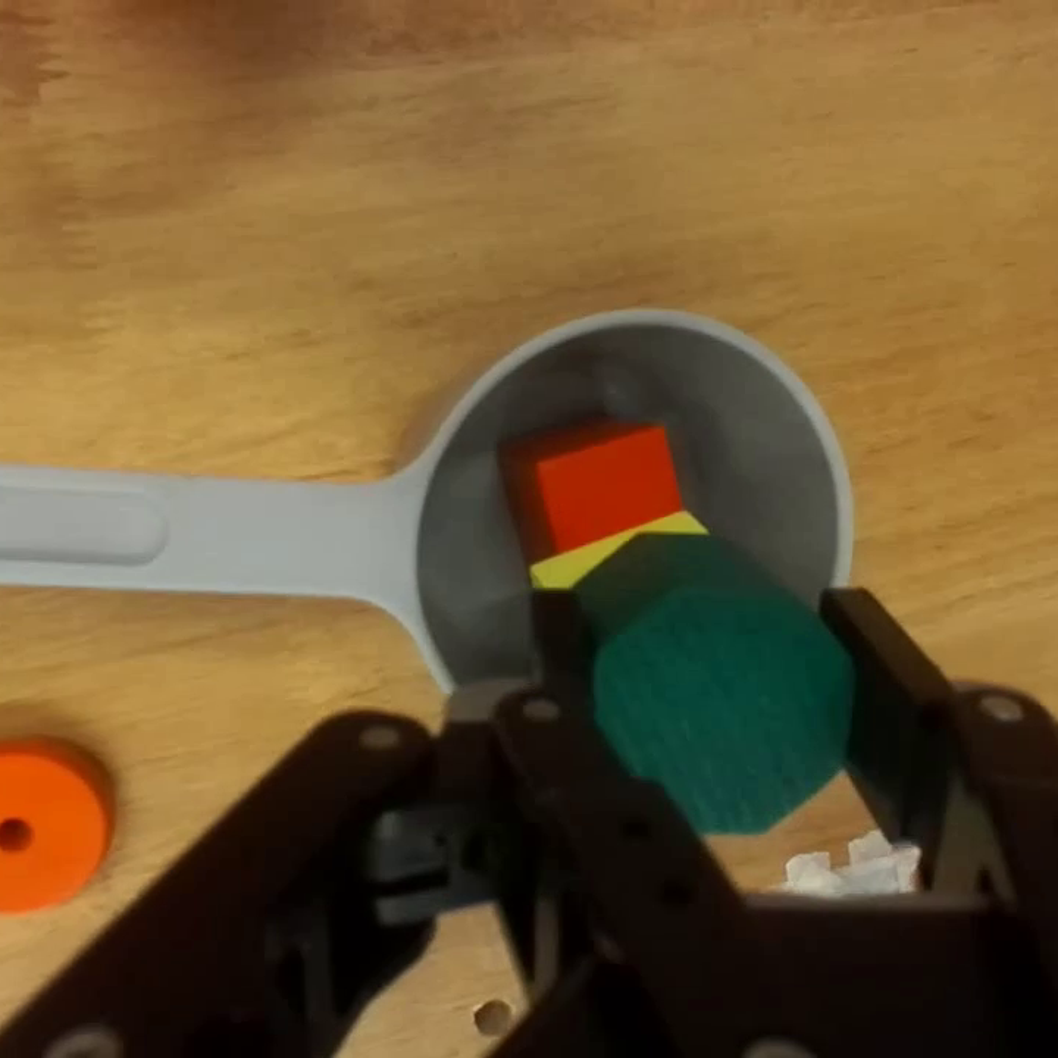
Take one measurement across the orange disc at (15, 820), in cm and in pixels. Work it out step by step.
Real size ≈ 3.7 cm
Endpoints: (15, 738), (15, 914)
Size in pixels = 914 - 738 = 176 px
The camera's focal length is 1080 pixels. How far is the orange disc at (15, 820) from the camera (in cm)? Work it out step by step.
Depth = focal length · real size / size in pixels = 1080 · 3.7 / 176 = 22.7 cm
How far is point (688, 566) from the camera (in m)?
0.166
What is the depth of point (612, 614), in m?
0.161
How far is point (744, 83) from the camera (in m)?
0.244
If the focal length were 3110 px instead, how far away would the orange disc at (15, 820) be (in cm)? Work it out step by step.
Depth = focal length · real size / size in pixels = 3110 · 3.7 / 176 = 65.4 cm
